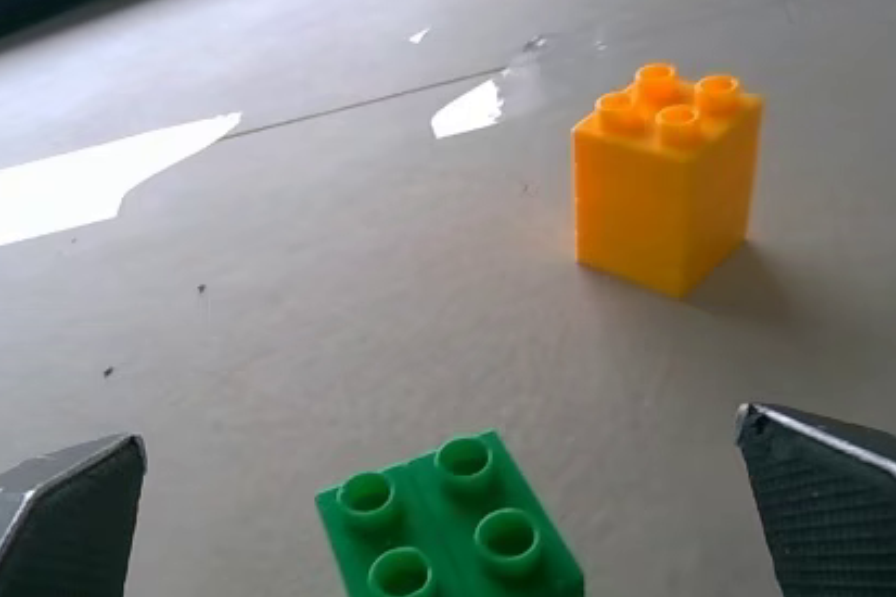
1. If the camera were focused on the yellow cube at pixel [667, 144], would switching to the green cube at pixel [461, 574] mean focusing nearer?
Yes
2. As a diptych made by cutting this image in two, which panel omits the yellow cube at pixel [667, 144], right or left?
Left
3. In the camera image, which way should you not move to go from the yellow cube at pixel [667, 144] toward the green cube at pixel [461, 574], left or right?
Right
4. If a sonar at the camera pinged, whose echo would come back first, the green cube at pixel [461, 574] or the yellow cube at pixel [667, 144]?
The green cube
